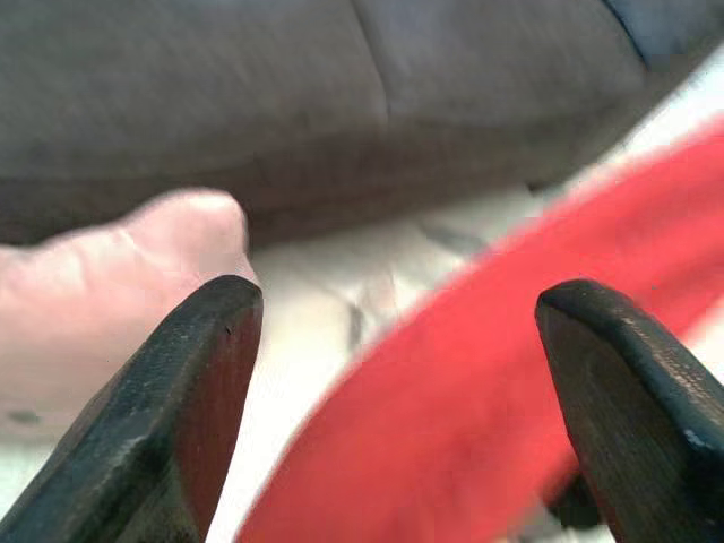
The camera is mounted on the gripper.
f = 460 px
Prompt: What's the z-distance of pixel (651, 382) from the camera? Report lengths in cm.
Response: It's roughly 6.4 centimeters from the lens.

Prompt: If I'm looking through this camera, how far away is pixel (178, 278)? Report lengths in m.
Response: I'd estimate 0.554 meters.

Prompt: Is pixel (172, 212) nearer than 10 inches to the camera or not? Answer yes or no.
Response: No.

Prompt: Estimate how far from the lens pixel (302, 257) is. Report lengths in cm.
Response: Its depth is about 92.0 centimeters.

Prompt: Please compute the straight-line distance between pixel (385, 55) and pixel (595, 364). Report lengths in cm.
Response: That's roughly 61.6 centimeters.

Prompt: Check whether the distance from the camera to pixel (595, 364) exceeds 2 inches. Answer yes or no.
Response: Yes.

